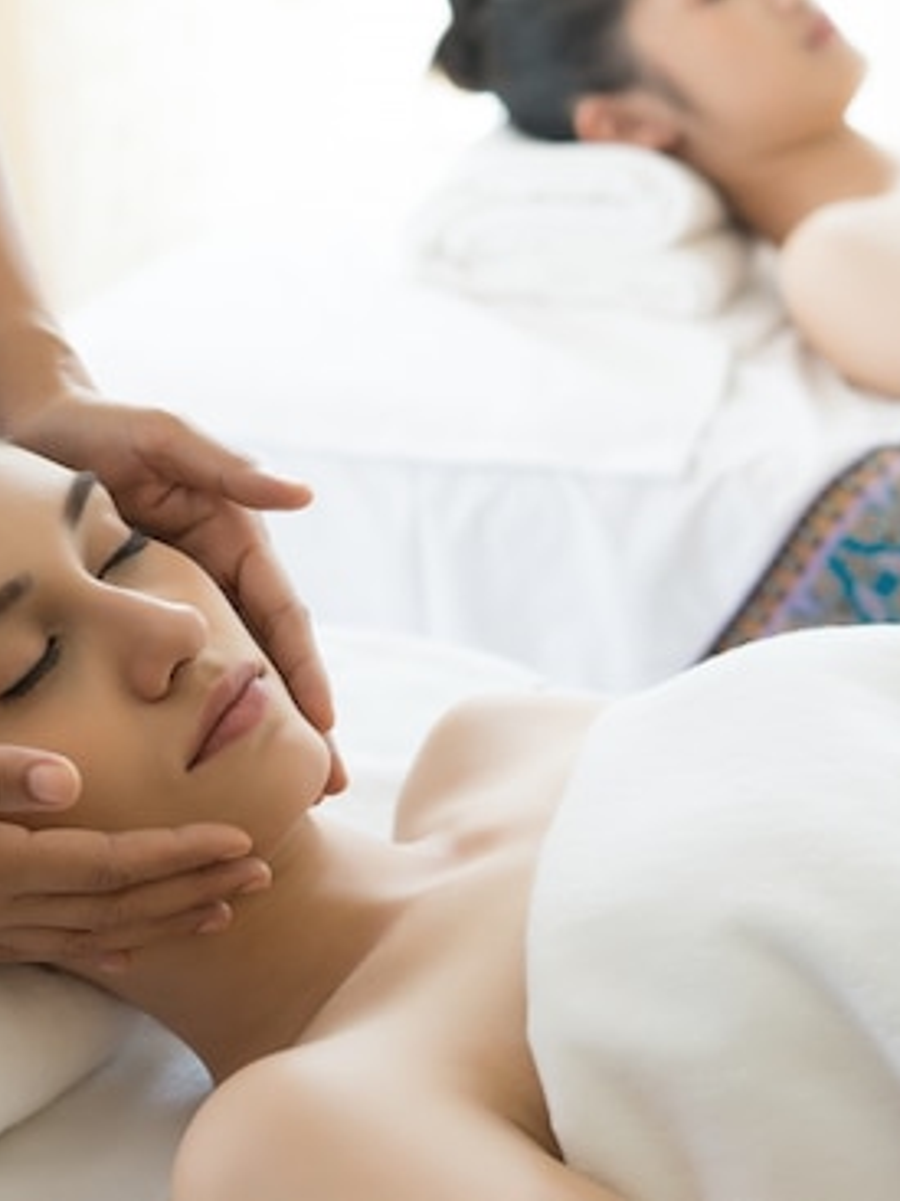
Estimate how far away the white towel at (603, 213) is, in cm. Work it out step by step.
Opposite edges: (417, 215), (752, 264)
True span ≈ 35.7 cm
Span in pixels = √((752 − 417)² + (264 − 215)²) = 339 px
Focal length ≈ 2410 px
Distance from the camera = focal length × true span ÷ span in pixels = 2410 × 35.7 ÷ 339 = 253.8 cm
